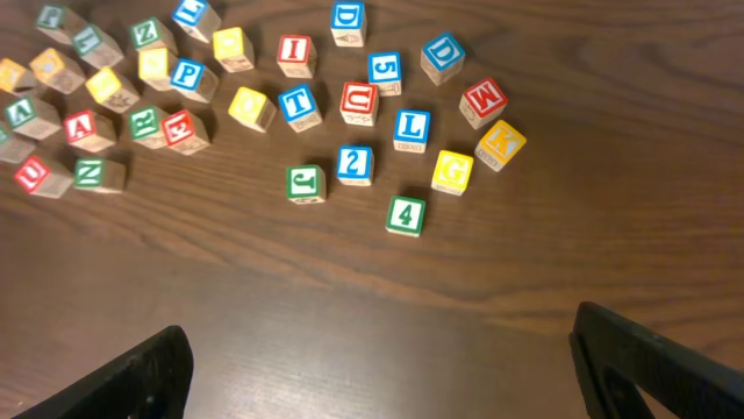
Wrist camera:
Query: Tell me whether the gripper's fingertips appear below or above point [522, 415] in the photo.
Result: above
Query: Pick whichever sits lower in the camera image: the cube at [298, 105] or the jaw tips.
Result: the jaw tips
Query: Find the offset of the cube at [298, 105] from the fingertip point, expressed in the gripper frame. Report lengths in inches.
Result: left 2.7, up 0.4, forward 11.6
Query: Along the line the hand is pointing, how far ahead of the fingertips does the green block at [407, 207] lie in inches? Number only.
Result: 9.1
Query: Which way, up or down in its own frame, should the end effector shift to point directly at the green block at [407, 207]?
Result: down
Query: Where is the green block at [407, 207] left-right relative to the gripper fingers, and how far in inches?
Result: right 1.3
